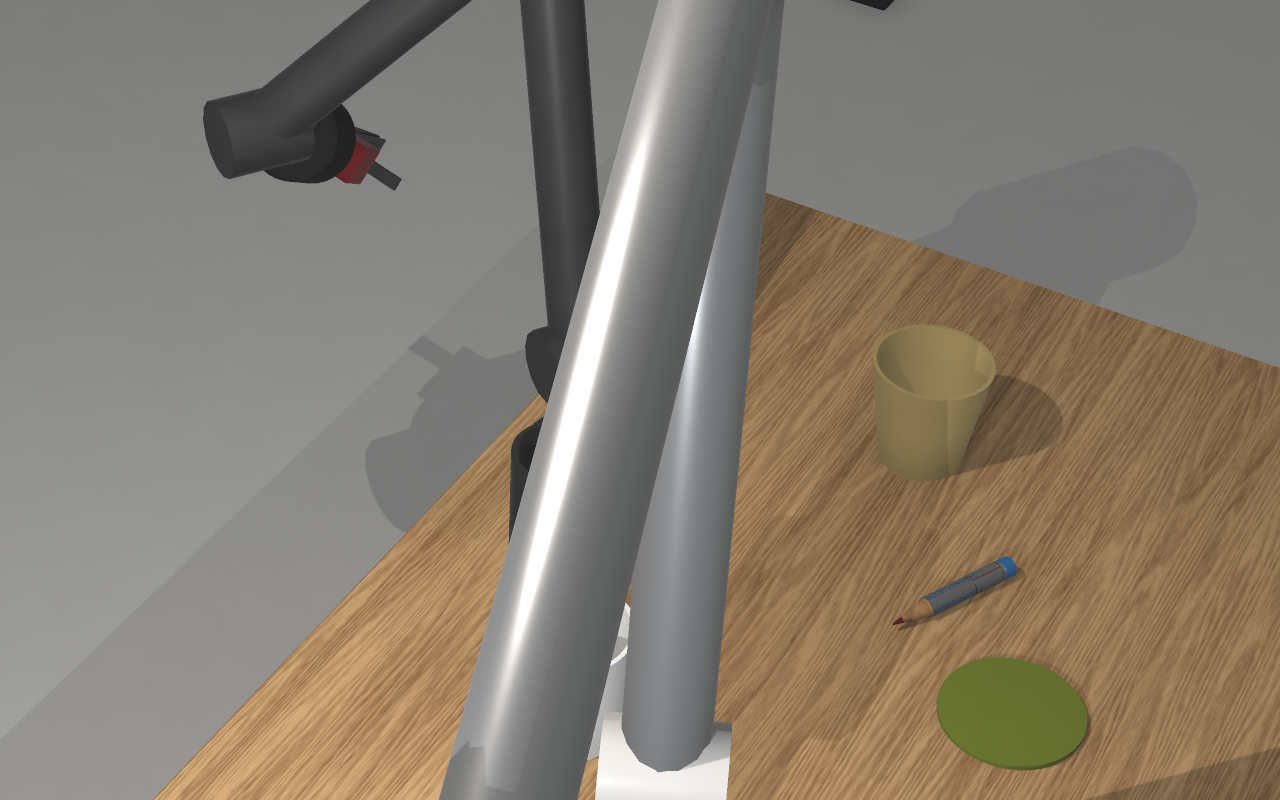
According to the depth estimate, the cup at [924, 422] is 179 centimetres from the camera.
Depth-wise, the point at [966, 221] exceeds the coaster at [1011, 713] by 158 centimetres.
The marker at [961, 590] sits 173 centimetres from the camera.
